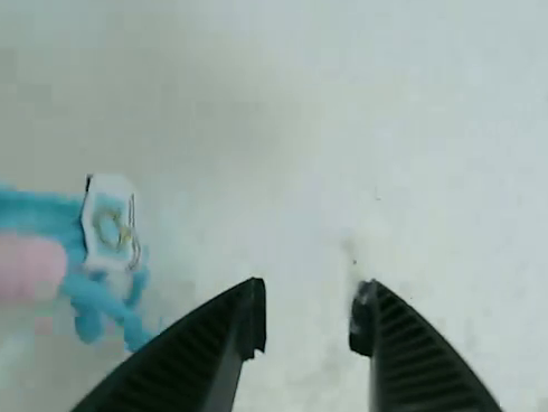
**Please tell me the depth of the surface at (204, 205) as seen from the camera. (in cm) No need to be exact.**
About 24 cm

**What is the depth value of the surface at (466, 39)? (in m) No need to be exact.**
About 0.23 m

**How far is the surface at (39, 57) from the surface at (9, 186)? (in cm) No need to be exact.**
About 6 cm

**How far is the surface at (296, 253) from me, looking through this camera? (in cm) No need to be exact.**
About 23 cm

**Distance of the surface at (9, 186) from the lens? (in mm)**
About 249 mm

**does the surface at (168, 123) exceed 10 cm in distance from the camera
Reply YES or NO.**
YES

